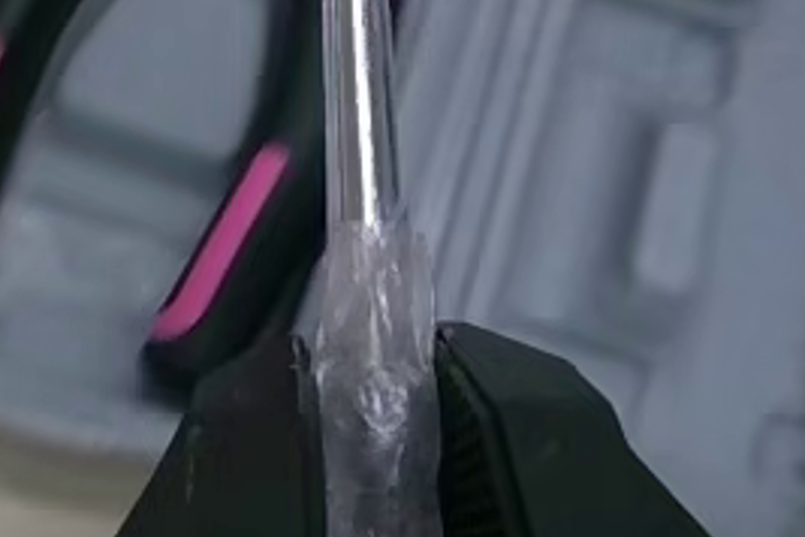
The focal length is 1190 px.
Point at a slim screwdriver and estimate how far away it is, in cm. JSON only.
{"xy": [345, 85], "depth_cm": 11.8}
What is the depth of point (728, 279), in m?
0.149
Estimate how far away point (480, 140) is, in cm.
14.3
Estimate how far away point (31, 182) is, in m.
0.151
